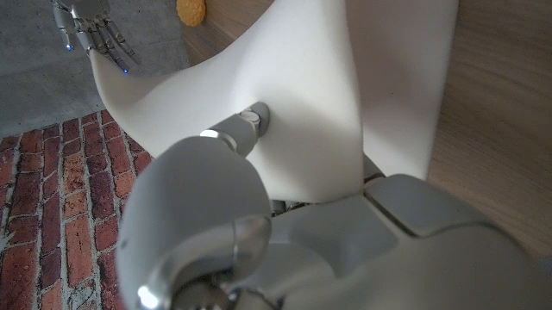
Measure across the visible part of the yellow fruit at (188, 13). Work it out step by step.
Physical size ≈ 8.1 cm
Edge pixels: (178, 13), (204, 13)
Size in pixels = 204 − 178 = 26 px
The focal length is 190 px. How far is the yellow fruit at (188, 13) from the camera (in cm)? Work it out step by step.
Depth = focal length × physical size ÷ size in pixels = 190 × 8.1 ÷ 26 = 59.2 cm
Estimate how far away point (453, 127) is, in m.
0.224
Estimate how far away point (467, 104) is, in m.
0.206
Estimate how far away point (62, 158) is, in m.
0.718
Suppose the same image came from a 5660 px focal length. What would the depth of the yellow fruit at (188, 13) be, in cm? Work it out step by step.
Depth = focal length × physical size ÷ size in pixels = 5660 × 8.1 ÷ 26 = 1763.3 cm
